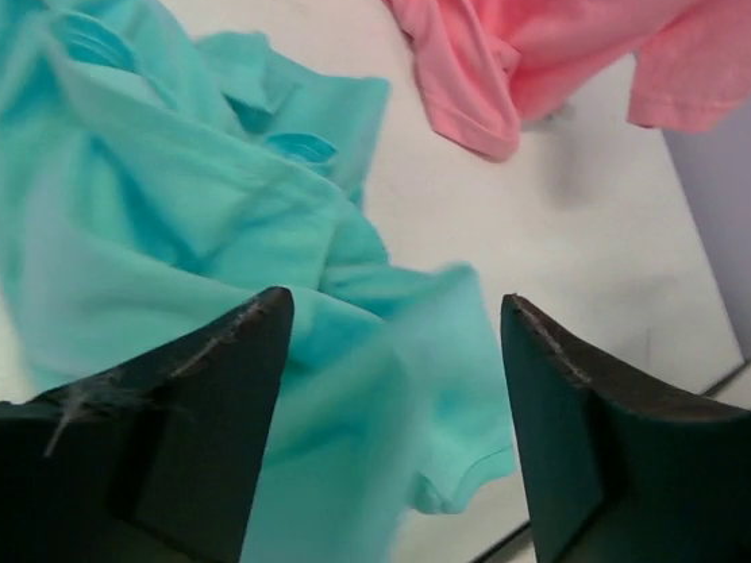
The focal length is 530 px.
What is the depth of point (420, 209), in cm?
38.7
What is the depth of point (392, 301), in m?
0.241
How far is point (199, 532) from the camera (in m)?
0.090
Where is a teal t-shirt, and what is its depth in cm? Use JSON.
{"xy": [169, 177], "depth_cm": 18.6}
